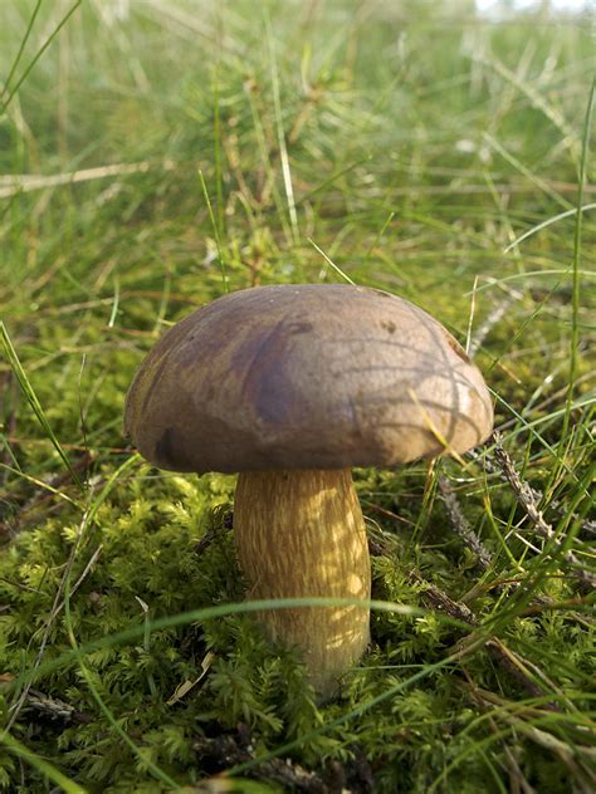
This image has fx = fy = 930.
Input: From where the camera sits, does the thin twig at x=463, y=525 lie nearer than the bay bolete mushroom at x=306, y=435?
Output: No
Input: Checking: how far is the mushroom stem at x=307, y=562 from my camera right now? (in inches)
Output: Close to 8.4 in.
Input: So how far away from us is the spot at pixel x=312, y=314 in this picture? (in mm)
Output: 188 mm from the camera.
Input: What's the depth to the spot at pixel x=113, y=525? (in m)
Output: 0.259 m or so.
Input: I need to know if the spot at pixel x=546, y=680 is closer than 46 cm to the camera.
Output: Yes
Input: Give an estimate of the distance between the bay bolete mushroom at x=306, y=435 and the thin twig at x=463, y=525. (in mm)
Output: They're about 82 mm apart.
